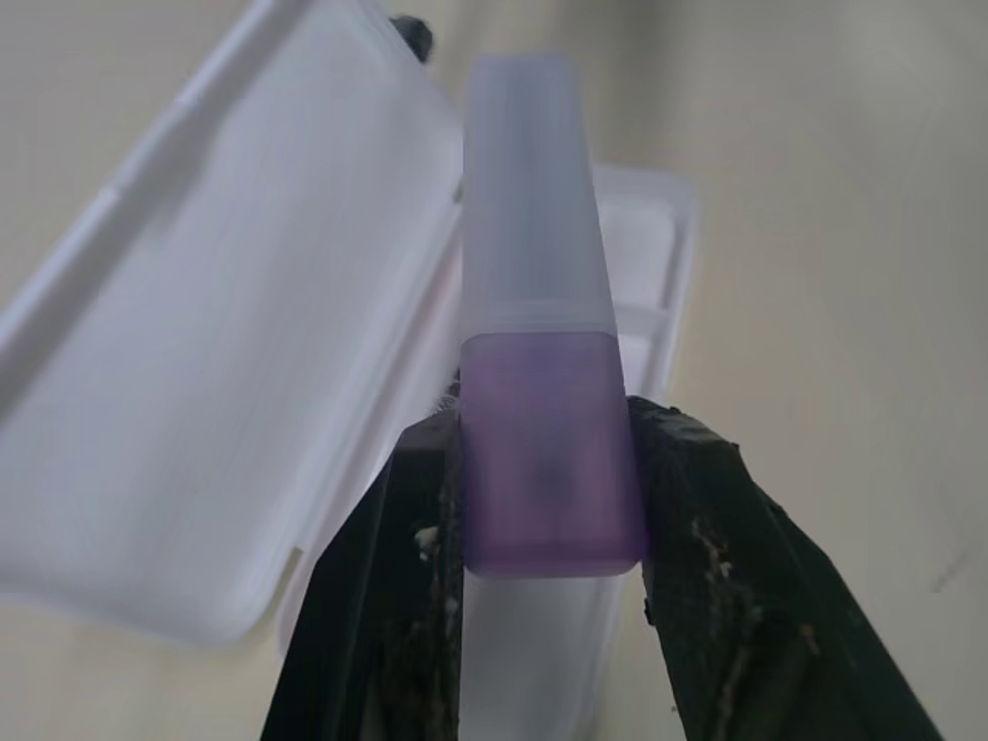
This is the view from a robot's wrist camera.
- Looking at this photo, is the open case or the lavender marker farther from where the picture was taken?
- The open case
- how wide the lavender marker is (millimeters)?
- Around 27 millimeters
